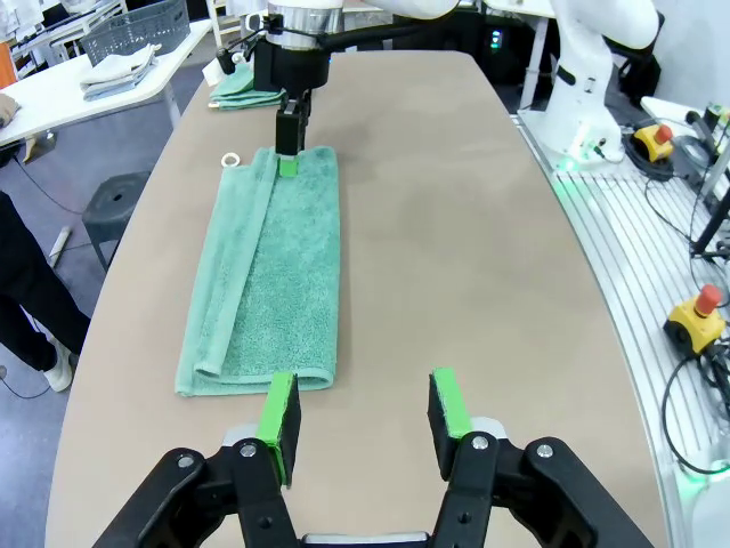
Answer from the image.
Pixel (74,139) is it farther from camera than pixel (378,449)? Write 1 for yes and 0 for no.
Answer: 1
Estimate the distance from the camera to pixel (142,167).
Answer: 2104 millimetres.
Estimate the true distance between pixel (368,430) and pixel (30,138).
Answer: 3654 millimetres.
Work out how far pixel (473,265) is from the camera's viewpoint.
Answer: 453 millimetres.
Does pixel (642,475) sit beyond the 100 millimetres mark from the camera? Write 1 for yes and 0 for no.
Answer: 1
